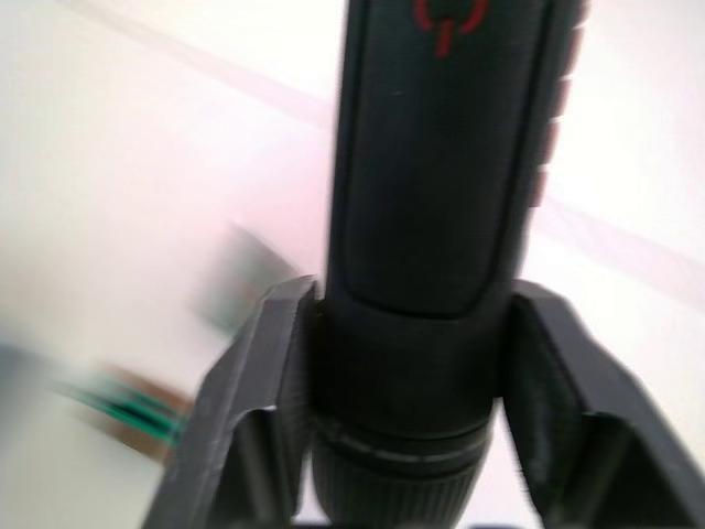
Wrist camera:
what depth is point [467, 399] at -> About 78 mm from the camera.
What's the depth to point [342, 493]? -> 85 mm.
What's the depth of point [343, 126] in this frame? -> 72 mm from the camera.
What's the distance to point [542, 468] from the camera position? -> Close to 65 mm.
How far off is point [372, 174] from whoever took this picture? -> Maybe 67 mm.
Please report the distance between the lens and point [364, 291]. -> 73 mm from the camera.
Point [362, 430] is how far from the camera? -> Roughly 79 mm.
